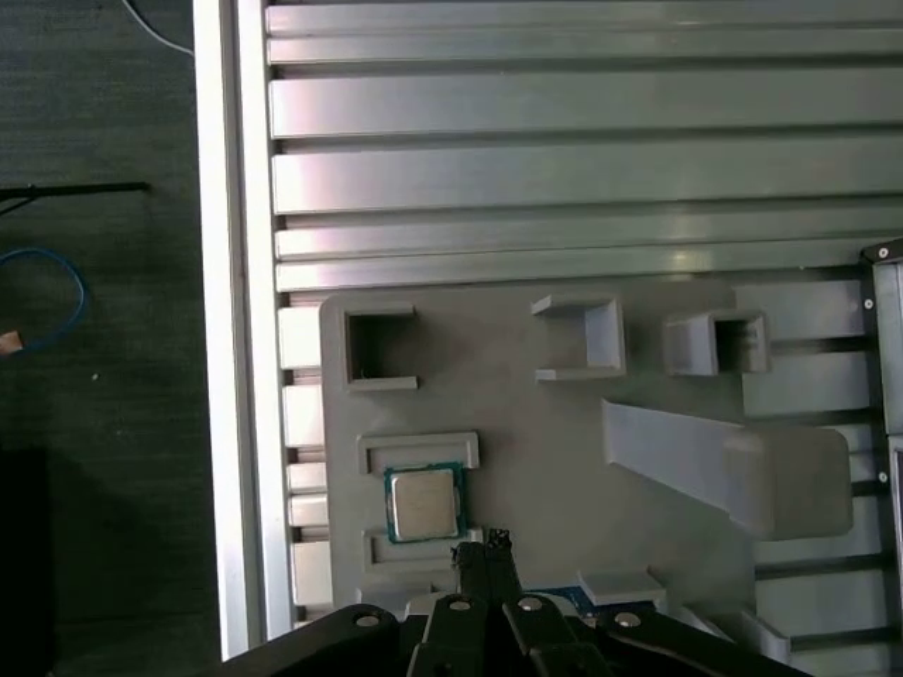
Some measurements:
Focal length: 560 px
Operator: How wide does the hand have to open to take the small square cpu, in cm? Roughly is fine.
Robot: ~4 cm
